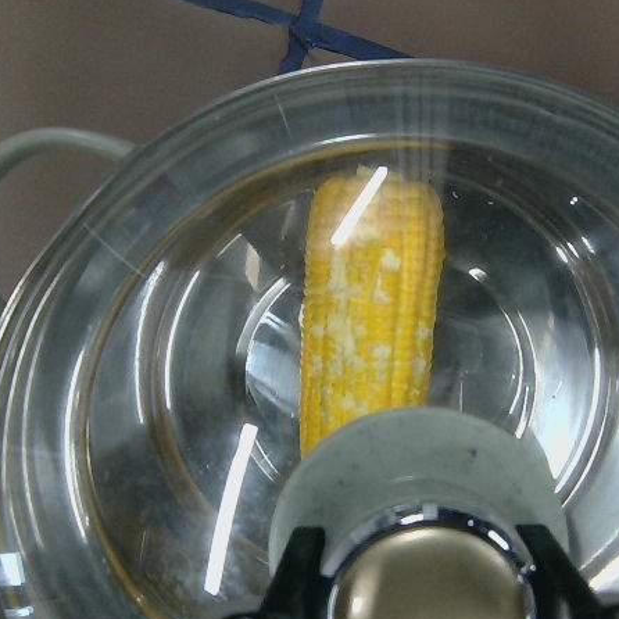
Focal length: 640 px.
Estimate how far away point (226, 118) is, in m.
0.181
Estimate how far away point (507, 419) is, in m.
0.298
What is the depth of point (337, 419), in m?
0.238
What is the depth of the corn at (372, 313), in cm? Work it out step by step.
True size: about 4.9 cm
Edge pixels: (303, 310), (436, 316)
Size in the image = sqrt((436 - 303)^2 + (316 - 310)^2) = 133 px
Distance from the camera = focal length * true size / size in the image = 640 * 4.9 / 133 = 23.6 cm
